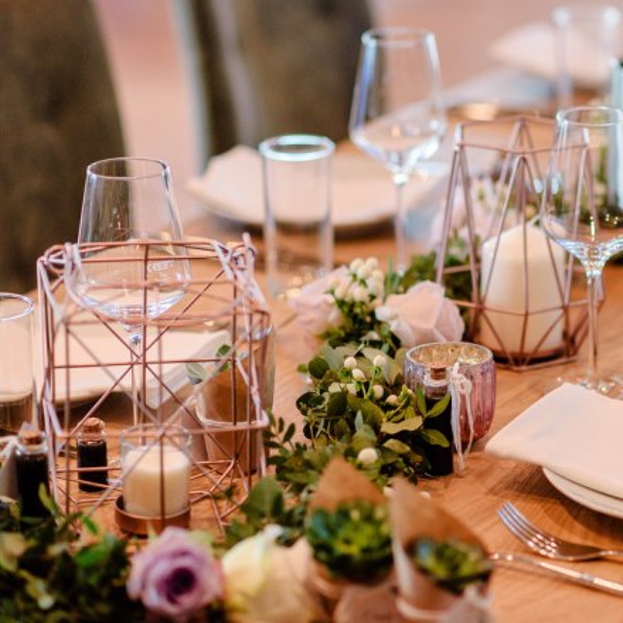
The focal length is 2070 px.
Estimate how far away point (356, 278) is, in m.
1.612
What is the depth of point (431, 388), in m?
1.461
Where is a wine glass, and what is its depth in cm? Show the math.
Pixel: (595, 206)
Opposite edges: (592, 106), (601, 392)
Size in the image = sqrt((601 - 592)^2 + (392 - 106)^2) = 286 px
Physical size: about 21.2 cm
Depth = focal length * physical size / size in the image = 2070 * 21.2 / 286 = 153.4 cm
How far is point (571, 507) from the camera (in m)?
1.421
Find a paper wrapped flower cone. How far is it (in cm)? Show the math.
Pixel: (324, 582)
Opposite edges: (337, 458), (358, 619)
Size in the image = sqrt((358 - 337)^2 + (619 - 458)^2) = 162 px
Physical size: about 9.6 cm
Depth = focal length * physical size / size in the image = 2070 * 9.6 / 162 = 122.7 cm
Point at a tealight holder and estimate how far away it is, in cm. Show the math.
Pixel: (159, 390)
Opposite edges: (147, 531), (164, 245)
Size in the image = sqrt((164 - 147)^2 + (531 - 245)^2) = 287 px
Physical size: about 20.0 cm
Depth = focal length * physical size / size in the image = 2070 * 20.0 / 287 = 144.3 cm
